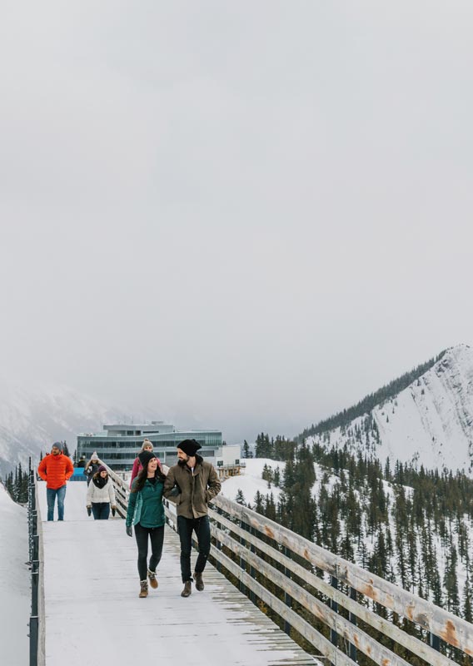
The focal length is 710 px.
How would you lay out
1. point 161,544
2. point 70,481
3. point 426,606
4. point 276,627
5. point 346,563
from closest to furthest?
point 426,606 < point 346,563 < point 276,627 < point 161,544 < point 70,481

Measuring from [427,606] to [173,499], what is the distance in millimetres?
5852

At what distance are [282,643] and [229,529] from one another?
14.7ft

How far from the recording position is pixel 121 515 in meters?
25.0

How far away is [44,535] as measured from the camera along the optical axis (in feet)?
55.1

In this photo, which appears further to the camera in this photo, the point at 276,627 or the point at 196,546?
the point at 196,546

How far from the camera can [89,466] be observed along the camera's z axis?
21594mm

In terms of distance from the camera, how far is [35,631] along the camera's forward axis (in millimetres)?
9242

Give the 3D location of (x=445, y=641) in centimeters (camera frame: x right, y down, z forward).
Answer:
(153, 226, 523)

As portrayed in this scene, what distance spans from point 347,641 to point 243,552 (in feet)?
13.9

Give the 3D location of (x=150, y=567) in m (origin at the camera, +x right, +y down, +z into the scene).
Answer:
(-1.34, 3.64, 11.09)

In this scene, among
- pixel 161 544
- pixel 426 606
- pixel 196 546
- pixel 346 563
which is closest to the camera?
pixel 426 606

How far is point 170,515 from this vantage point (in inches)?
677

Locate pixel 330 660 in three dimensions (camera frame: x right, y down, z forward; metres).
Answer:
(1.01, 3.53, 7.70)

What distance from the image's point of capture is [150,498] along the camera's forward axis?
35.3 ft

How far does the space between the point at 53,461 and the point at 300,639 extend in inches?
342

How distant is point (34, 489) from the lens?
24906 millimetres

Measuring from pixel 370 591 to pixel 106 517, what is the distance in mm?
14446

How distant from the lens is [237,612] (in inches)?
393

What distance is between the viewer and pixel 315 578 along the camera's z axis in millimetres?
8500

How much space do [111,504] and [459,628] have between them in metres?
17.5

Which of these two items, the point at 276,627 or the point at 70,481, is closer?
the point at 276,627
